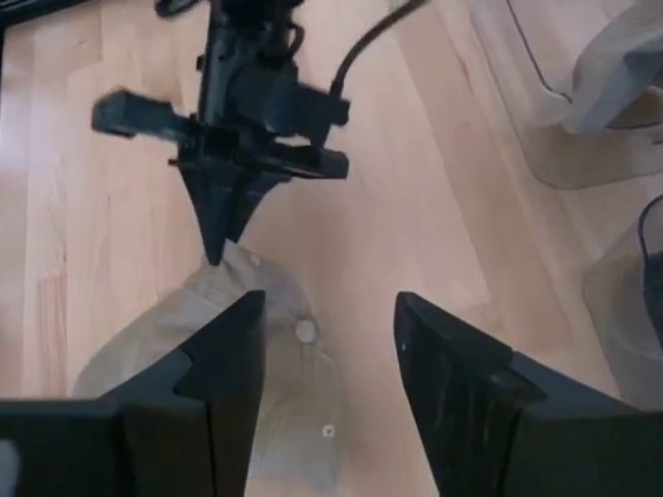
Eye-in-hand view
**Question:** Let me know the depth of the surface at column 83, row 199. (Unit: cm) Digits only.
**Answer:** 44.8

**Question:** what's the gap in depth from the surface at column 608, row 229 to the surface at column 101, row 43
(Unit: cm) Digits only.
**Answer:** 13.8

**Question:** Which is at less depth: the surface at column 304, row 468 or the surface at column 136, row 198?
**Answer:** surface at column 304, row 468

**Question:** How far is the surface at column 420, row 450 from where the picture was taken (cm)? Digits only.
**Answer:** 33.7

**Question:** How far into the scene is the surface at column 231, row 235, counting from the camera (cm)? Digits only.
**Answer:** 31.6

**Question:** The surface at column 136, row 198 from the surface at column 608, row 229, distance (cm)? Digits only.
**Answer:** 42.8

